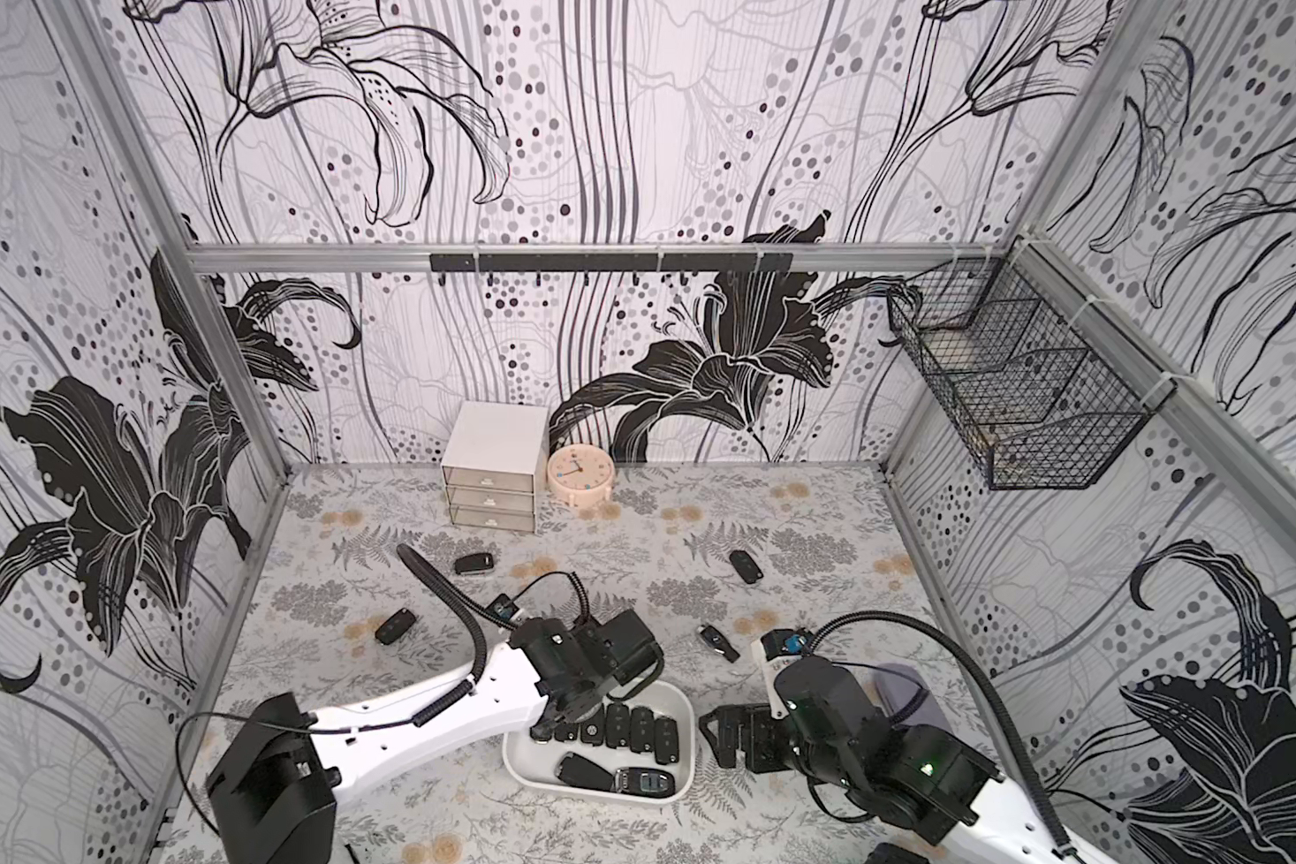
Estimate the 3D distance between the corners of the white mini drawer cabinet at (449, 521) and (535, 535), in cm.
15.9
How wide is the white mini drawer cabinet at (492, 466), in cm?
16.8
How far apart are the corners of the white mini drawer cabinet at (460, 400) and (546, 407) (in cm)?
15.2
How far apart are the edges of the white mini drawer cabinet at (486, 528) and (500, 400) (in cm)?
23.0
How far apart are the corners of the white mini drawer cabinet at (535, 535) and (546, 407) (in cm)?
22.6
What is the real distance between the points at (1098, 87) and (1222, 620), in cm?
63.4
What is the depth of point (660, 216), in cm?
91.2
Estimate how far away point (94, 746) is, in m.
0.789
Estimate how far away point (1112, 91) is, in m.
0.771
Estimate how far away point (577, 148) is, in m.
0.844
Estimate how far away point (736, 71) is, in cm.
77.8
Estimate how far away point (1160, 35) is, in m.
0.729
